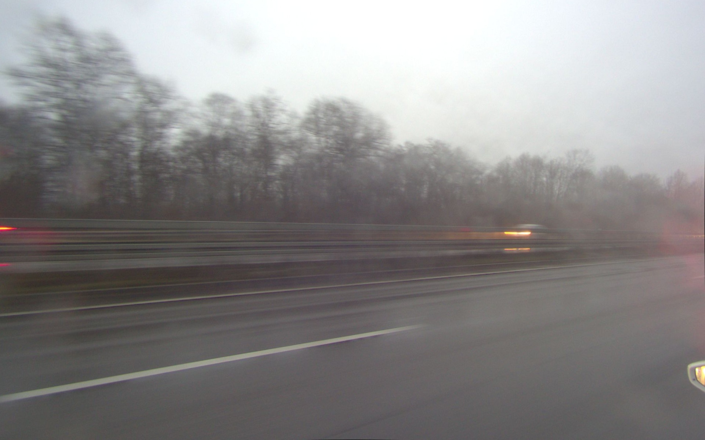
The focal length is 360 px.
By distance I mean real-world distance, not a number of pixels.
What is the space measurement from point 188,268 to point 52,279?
7.91 feet

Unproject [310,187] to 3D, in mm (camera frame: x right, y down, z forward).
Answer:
(-5437, -4085, 44071)

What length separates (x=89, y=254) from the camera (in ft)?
24.9

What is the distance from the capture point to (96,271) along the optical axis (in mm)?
7638

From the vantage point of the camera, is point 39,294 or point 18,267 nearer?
point 39,294

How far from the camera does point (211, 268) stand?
855cm

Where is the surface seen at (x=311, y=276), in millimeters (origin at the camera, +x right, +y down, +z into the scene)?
(-1133, 1344, 9378)

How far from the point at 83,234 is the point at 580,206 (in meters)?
72.3

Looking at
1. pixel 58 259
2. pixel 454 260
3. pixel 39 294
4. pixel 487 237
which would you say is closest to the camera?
pixel 39 294

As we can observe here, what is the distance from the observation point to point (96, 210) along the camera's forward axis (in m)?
7.80

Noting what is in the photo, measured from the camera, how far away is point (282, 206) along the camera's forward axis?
142 feet

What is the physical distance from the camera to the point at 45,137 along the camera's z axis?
33235 mm

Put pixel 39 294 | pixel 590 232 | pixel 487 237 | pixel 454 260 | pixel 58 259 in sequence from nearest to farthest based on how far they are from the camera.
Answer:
pixel 39 294 → pixel 58 259 → pixel 454 260 → pixel 487 237 → pixel 590 232

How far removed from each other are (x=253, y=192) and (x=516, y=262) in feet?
110

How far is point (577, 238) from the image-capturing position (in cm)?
1755

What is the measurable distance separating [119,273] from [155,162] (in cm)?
3446

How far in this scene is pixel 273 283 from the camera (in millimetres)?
8665

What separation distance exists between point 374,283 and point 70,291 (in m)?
6.29

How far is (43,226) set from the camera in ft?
24.2

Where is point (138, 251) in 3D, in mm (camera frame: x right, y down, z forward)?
(-4838, 618, 8059)

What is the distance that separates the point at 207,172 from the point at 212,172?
0.53 m

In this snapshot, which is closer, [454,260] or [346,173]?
[454,260]

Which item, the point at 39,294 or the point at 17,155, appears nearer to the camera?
the point at 39,294
